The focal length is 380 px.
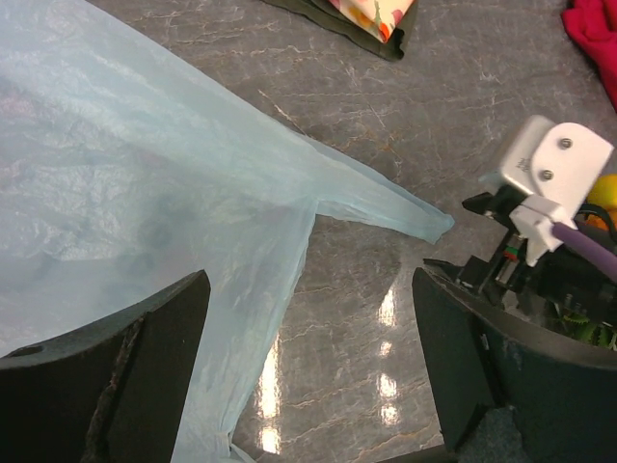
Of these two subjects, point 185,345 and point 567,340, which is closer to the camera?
point 567,340

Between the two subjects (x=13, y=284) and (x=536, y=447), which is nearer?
(x=536, y=447)

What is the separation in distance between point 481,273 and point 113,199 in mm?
251

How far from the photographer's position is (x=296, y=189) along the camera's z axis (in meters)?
0.30

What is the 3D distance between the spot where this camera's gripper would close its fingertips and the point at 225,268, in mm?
155

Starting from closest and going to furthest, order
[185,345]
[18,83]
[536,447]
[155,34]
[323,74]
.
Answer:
[536,447] < [185,345] < [18,83] < [155,34] < [323,74]

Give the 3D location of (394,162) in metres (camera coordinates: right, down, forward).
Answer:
(0.081, -0.071, 0.380)

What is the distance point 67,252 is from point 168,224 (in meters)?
0.07

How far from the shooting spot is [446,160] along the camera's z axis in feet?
1.34

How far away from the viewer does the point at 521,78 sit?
1.552ft

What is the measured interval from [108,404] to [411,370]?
1.100 feet

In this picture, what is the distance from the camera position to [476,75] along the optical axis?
0.44 meters

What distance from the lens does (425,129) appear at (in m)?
0.40

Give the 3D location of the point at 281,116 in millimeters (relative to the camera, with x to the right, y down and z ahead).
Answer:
(-28, -103, 335)

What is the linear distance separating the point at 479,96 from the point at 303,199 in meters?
0.28

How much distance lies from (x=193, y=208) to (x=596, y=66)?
2.006 feet

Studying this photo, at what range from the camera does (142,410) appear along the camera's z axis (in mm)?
92

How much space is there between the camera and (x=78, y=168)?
254 millimetres

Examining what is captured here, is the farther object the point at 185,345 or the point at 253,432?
the point at 253,432

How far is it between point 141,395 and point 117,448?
1.2cm

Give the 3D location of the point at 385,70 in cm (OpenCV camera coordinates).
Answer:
(7.3, -16.6, 38.5)

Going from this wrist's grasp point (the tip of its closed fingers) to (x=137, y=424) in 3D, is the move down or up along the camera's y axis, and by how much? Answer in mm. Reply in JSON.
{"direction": "down", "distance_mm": 28}

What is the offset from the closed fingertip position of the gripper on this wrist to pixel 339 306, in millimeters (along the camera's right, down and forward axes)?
(25, 47, 191)

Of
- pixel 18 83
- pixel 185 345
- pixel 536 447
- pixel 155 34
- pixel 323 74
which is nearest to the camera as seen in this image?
pixel 536 447

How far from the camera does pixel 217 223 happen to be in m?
0.29

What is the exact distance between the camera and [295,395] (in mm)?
316

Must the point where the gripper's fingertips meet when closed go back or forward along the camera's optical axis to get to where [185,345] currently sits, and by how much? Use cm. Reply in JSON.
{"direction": "back", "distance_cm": 2.7}
